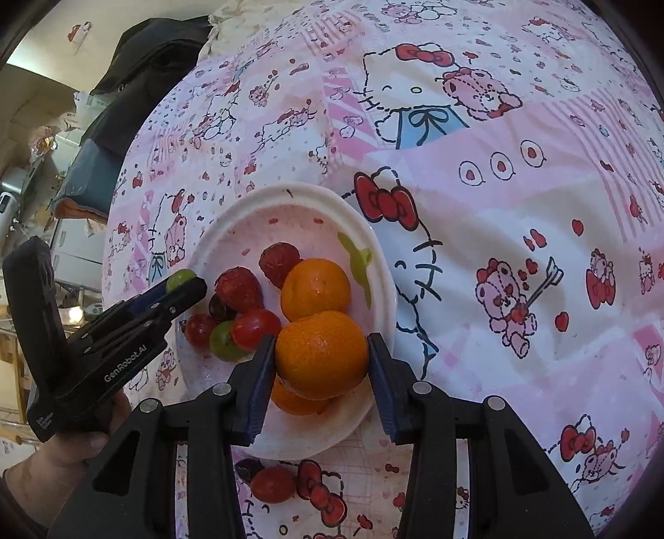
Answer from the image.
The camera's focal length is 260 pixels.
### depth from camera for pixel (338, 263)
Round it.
17 centimetres

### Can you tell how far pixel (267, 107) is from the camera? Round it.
25 centimetres

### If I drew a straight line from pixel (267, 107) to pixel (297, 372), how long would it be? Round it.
29 centimetres

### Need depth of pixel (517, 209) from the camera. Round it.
10 centimetres

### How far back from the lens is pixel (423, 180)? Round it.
13 centimetres

